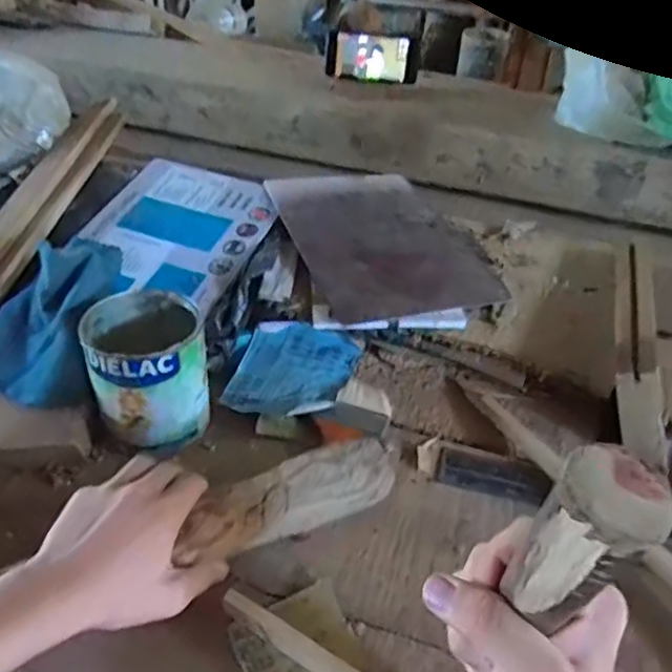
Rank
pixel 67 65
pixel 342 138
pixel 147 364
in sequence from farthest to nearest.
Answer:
pixel 67 65 → pixel 342 138 → pixel 147 364

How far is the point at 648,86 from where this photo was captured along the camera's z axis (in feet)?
2.78

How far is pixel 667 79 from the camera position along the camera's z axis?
781 millimetres

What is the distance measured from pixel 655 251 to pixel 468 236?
37.8 cm

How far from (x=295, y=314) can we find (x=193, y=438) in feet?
0.54

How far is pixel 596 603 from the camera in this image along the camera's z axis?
0.868 ft

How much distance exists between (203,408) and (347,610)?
0.720ft

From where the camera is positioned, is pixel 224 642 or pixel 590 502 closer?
pixel 590 502

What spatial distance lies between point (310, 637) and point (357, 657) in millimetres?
34

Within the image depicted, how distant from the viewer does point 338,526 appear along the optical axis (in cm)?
50.7

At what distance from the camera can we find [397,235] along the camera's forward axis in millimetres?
729

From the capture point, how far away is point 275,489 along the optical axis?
458 mm

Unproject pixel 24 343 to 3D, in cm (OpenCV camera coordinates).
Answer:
(-28.2, 0.7, 57.1)

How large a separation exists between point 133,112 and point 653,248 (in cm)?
94.9

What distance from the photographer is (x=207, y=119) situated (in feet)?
3.81

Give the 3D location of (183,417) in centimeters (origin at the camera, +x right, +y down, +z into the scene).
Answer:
(-13.4, 7.2, 55.4)

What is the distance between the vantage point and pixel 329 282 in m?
0.68

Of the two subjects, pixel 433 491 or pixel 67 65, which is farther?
pixel 67 65

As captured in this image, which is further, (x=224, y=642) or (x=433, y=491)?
(x=433, y=491)

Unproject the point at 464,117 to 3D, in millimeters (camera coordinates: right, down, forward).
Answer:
(208, -353, 1017)

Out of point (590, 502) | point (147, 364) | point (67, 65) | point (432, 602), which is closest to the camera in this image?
point (590, 502)

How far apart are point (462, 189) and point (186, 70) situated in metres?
0.54

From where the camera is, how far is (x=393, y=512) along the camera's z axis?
0.52 metres
